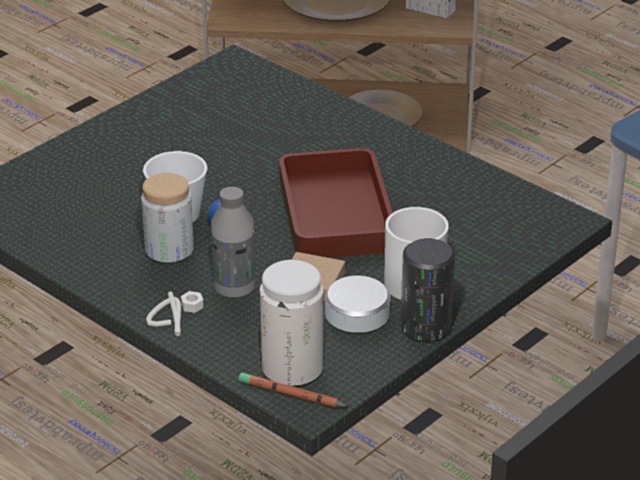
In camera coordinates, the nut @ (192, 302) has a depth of 2.41 metres.
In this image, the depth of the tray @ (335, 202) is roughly 2.61 metres.
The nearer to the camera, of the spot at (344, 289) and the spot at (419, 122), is the spot at (344, 289).
